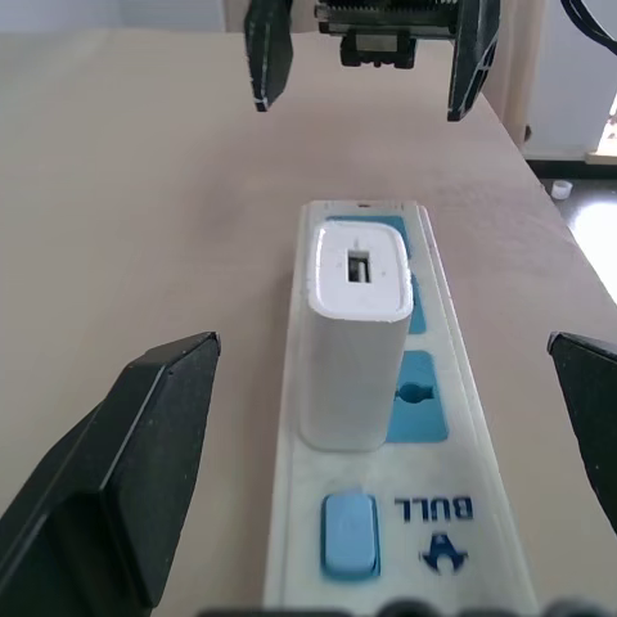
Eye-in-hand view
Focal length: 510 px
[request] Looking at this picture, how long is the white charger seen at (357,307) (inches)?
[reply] 2.3 inches
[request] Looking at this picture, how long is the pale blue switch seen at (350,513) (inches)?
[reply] 0.7 inches
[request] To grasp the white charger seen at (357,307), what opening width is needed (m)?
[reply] 0.022 meters
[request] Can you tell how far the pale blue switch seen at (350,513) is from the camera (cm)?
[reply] 11.6 centimeters
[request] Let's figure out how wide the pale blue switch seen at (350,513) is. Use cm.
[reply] 1.2 centimeters
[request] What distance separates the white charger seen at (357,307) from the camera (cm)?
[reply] 10.7 centimeters
